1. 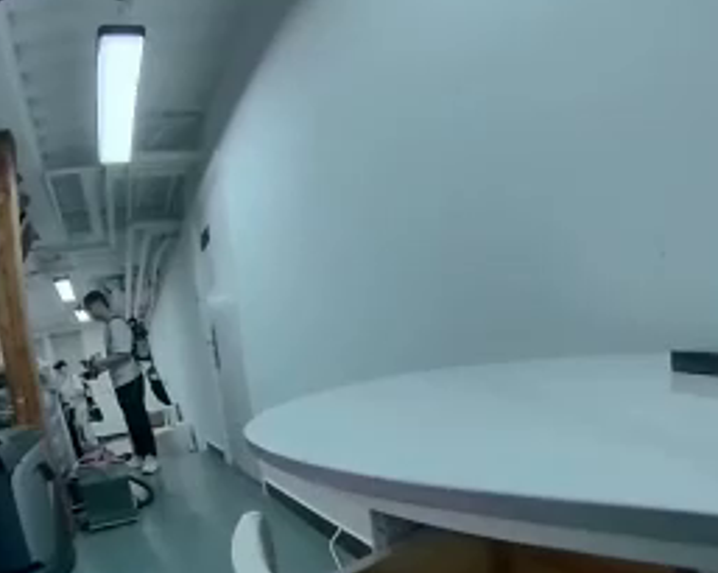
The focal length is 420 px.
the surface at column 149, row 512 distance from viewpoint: 7ft
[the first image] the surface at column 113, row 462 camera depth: 7ft
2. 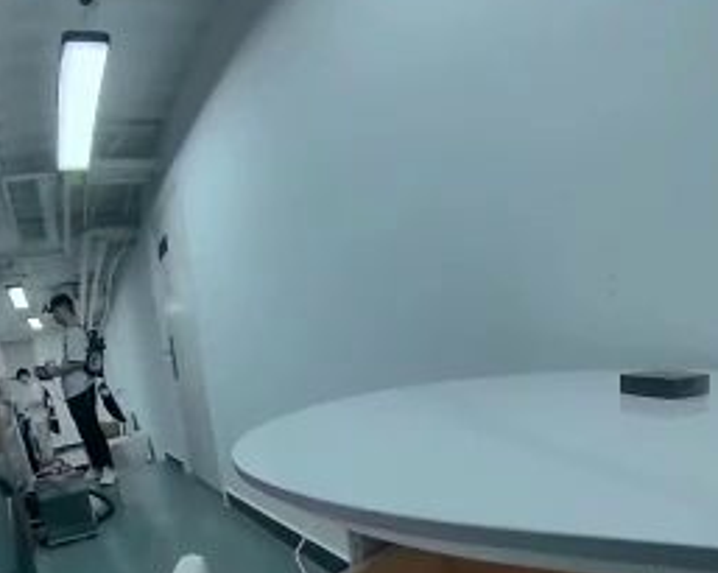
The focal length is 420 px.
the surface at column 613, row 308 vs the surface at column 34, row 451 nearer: The surface at column 613, row 308
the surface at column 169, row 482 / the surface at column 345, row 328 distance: 8ft
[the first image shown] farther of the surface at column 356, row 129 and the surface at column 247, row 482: The surface at column 247, row 482
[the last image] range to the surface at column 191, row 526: 6ft
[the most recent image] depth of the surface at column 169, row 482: 9ft
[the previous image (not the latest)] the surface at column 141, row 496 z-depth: 8ft
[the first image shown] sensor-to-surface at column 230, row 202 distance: 8ft
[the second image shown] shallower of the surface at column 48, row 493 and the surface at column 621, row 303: The surface at column 621, row 303
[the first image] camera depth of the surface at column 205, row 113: 9ft
